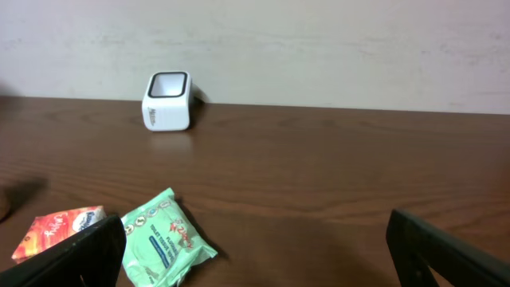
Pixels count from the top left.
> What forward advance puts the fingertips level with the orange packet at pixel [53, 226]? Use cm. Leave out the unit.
14
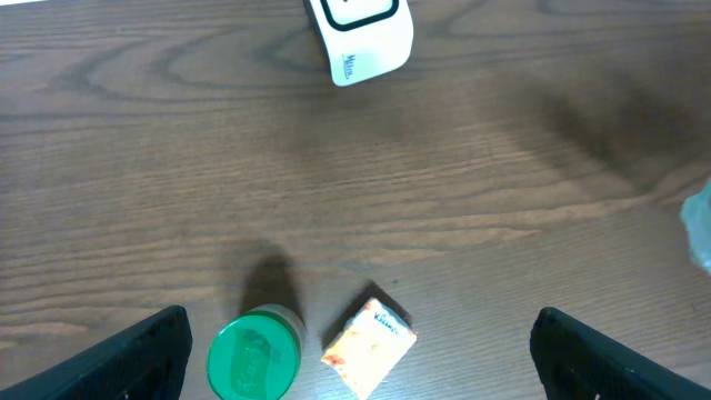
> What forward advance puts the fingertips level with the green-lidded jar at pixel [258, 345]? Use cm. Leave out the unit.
12
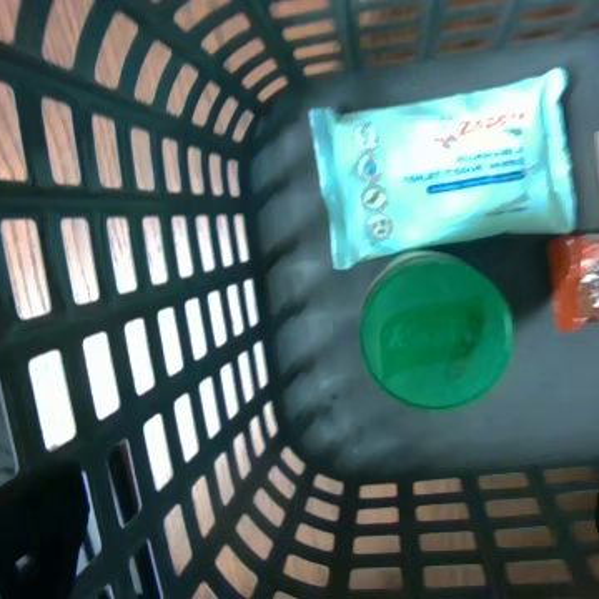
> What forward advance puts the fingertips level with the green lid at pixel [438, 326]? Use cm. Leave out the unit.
13
